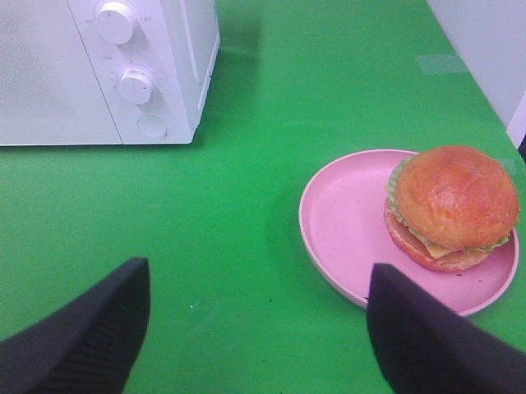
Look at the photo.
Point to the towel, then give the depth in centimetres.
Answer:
I can't see the towel here.
Do you see a pink plate anywhere?
Answer:
yes
At which pixel can you see the burger, and how far away, in centimetres?
Answer:
(454,206), 33.8 cm
